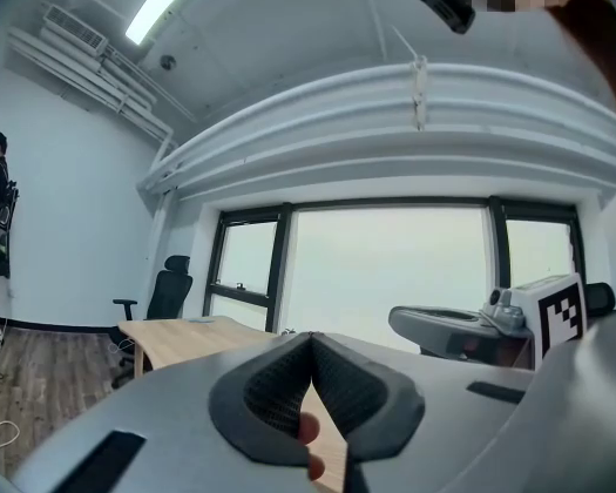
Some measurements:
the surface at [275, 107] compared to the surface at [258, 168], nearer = surface at [275, 107]
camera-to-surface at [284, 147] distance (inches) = 43.8
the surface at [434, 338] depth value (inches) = 4.9
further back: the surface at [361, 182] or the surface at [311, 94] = surface at [361, 182]
